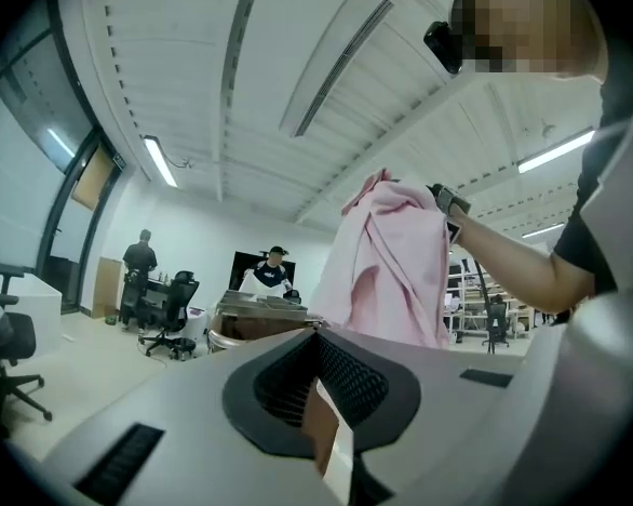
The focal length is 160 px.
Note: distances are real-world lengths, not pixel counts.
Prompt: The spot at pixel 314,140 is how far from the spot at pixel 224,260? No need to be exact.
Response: 2.8 metres

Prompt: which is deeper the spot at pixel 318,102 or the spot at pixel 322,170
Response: the spot at pixel 322,170

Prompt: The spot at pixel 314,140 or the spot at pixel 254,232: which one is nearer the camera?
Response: the spot at pixel 314,140

